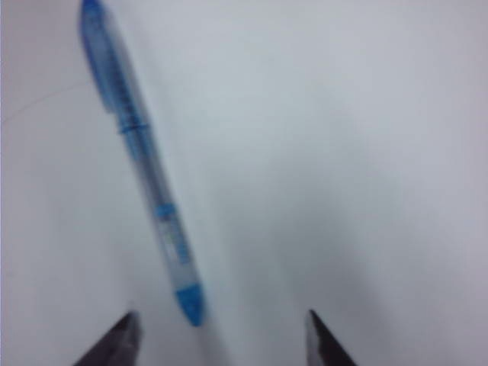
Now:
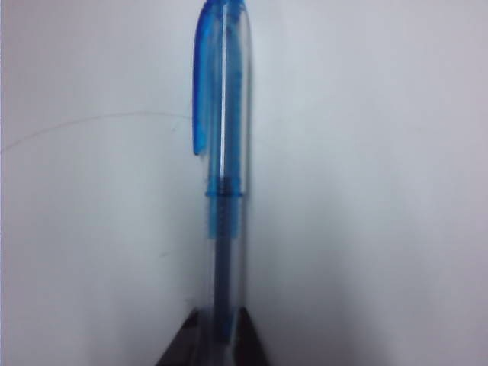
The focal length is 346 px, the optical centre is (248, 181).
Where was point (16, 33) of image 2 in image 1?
[4, 51]
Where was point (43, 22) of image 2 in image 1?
[21, 40]
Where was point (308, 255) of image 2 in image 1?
[225, 164]
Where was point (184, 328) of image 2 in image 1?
on the gripper
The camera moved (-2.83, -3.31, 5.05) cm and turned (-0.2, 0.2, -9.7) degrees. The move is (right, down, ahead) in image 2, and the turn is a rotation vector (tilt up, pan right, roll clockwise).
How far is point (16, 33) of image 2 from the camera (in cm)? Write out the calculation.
Same point in image 1: (4, 51)
Lens distortion: small
With the camera's turn undone = (4, 51) rotated by (0.2, -0.2, 9.7) degrees = (27, 10)
Shift in y = 10 - 33 = -23 px
Pixels from centre = 10 - 181 = -171 px
Depth = (focal length * move down - pixels from centre * move ahead) / shift = (346 * (-3.31) - (-171) * 5.05) / (-23) = (-1145.26 - (-863.55)) / (-23) = -281.71 / (-23) = 12.2 cm
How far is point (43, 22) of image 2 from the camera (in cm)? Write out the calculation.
Same point in image 1: (21, 40)
Lens distortion: small
With the camera's turn undone = (21, 40) rotated by (0.2, -0.2, 9.7) degrees = (46, 2)
Shift in y = 2 - 22 = -20 px
Pixels from centre = 2 - 181 = -179 px
Depth = (focal length * move down - pixels from centre * move ahead) / shift = (346 * (-3.31) - (-179) * 5.05) / (-20) = (-1145.26 - (-903.95)) / (-20) = -241.31 / (-20) = 12.1 cm
